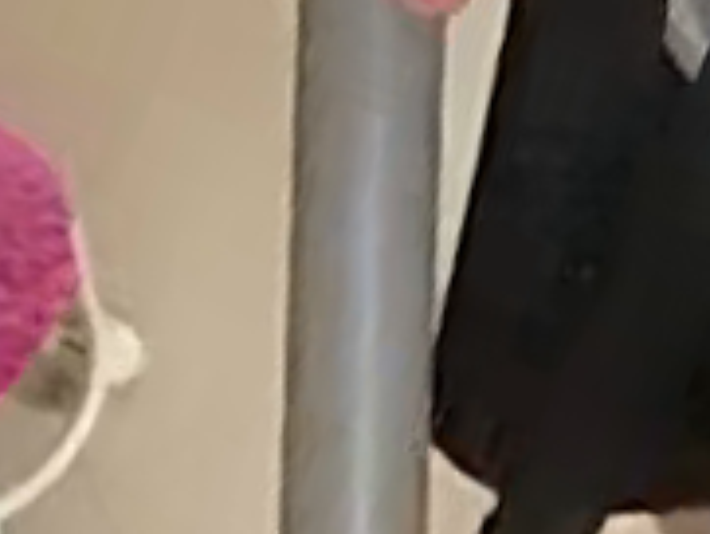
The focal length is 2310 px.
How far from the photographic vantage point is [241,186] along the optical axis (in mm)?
1692

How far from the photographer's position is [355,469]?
477 mm

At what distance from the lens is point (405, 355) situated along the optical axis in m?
0.476

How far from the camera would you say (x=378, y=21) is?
466 millimetres

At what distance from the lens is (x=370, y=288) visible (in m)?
0.475

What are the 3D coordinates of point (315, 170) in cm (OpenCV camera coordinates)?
(-0.8, -2.0, 48.0)

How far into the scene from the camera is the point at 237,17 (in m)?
1.833

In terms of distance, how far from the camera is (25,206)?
1362 millimetres

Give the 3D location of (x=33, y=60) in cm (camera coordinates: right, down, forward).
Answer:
(-26.4, -16.9, 188.1)

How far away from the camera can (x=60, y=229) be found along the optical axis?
4.464 ft

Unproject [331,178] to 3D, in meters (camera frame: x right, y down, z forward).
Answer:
(-0.005, -0.018, 0.478)

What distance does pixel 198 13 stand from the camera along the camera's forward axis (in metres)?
1.853
